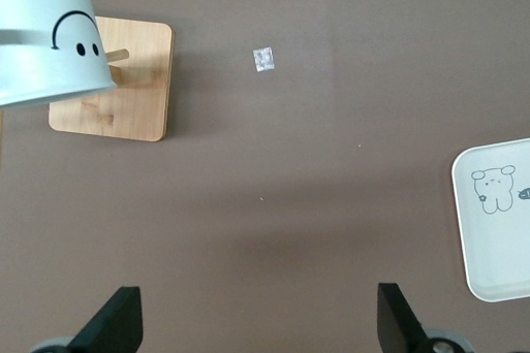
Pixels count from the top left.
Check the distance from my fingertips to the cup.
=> 22.4 centimeters, roughly.
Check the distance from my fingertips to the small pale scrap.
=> 41.6 centimeters, roughly.
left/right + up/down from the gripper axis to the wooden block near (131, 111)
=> Move 20.3 centimeters to the left and 7.1 centimeters up.
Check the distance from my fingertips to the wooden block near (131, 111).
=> 44.4 centimeters, roughly.
